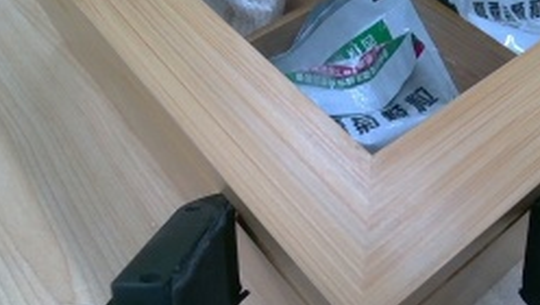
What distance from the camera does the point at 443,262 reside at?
0.07 metres

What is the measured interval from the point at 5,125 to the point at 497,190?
0.733 feet

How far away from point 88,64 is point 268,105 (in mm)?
152

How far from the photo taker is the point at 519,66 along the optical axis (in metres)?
0.09

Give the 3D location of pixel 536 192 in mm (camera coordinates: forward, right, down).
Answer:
(79, 48, 7)

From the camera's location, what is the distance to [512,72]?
90 millimetres

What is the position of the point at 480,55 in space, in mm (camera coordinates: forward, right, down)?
(125, 58, -27)

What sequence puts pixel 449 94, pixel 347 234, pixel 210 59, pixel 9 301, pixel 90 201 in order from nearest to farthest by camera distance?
pixel 347 234, pixel 210 59, pixel 449 94, pixel 9 301, pixel 90 201

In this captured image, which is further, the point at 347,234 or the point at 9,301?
the point at 9,301

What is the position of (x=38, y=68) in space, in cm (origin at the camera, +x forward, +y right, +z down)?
(25.5, -11.2, -4.0)

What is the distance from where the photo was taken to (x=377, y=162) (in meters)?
0.08

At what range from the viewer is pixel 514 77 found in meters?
0.09

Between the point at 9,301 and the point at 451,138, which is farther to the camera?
the point at 9,301

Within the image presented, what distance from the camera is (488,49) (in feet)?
0.40

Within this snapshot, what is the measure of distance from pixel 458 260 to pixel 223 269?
0.04 meters

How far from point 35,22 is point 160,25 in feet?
0.65

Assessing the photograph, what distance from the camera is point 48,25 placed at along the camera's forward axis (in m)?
0.28

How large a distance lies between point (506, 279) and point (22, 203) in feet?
0.63

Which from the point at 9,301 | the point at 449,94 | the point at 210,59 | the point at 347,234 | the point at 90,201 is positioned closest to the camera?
the point at 347,234

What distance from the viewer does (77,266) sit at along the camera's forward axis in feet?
0.61

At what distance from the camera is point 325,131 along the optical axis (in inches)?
3.42
